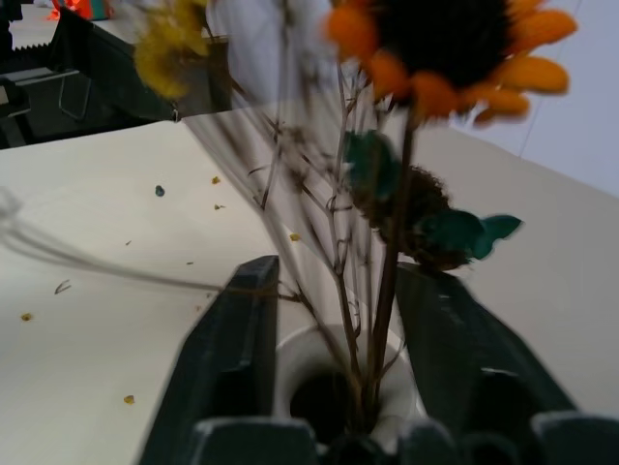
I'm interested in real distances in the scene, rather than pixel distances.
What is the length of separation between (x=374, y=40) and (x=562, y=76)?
39 mm

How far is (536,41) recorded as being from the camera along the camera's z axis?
0.079 metres

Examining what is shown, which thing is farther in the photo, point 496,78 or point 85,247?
point 85,247

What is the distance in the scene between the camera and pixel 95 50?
152 mm

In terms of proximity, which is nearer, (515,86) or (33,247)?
(515,86)

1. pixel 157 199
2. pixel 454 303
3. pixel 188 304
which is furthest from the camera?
pixel 157 199

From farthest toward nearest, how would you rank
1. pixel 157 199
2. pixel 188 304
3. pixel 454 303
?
pixel 157 199
pixel 188 304
pixel 454 303

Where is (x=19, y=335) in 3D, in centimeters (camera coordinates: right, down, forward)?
(-22.3, 8.2, 29.7)

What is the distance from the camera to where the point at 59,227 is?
16.27 inches

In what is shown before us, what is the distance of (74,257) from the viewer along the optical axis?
14.78 inches

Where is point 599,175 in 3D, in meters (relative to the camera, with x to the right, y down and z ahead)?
(0.366, -0.069, 0.470)

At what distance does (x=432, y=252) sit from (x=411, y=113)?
0.031 m

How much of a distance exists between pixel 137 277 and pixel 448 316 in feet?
1.113

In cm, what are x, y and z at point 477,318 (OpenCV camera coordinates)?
(3.2, 1.6, 7.1)

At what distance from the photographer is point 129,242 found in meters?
0.398

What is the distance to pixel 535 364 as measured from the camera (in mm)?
67

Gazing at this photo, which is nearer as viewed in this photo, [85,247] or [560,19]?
[560,19]

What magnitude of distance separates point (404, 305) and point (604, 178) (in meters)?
0.514

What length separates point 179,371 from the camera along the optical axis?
6.2cm

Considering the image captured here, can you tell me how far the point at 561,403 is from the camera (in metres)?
0.061

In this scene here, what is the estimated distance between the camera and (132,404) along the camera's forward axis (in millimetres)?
256

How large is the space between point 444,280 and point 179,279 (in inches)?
12.27

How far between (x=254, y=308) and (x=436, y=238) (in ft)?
0.143
